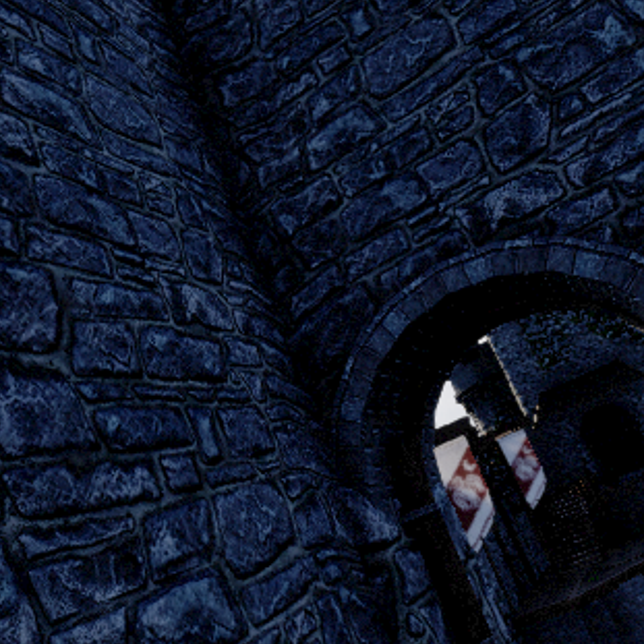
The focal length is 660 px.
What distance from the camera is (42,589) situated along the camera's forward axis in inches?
116

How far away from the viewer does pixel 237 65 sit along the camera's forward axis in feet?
23.2

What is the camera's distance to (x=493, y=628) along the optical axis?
6854 millimetres

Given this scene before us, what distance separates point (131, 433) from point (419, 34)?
4.53 m

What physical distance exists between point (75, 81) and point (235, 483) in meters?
3.32

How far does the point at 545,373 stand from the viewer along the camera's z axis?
36277 mm

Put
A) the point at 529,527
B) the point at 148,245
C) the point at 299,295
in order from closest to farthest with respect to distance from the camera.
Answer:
the point at 148,245 → the point at 299,295 → the point at 529,527

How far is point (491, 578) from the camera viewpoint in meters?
25.9

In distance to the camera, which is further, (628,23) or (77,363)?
(628,23)

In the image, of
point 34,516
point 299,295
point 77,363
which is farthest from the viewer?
point 299,295

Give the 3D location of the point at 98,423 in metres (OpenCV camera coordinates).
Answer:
(-1.23, 0.54, 3.68)

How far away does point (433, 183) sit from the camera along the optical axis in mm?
5878

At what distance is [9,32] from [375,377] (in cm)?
395

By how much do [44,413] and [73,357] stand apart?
44cm

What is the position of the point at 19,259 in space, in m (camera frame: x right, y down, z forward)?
(-1.71, -0.36, 3.71)

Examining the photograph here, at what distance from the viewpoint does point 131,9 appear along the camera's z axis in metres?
6.73

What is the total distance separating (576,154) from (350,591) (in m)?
3.90

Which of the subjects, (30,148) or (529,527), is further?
(529,527)

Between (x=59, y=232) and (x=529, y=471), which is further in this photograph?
(x=529, y=471)

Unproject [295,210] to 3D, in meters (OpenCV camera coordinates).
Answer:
(-0.28, -1.14, 6.54)

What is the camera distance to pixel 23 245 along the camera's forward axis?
379cm

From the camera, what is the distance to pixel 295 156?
21.7 ft

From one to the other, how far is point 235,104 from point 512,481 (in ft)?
82.2
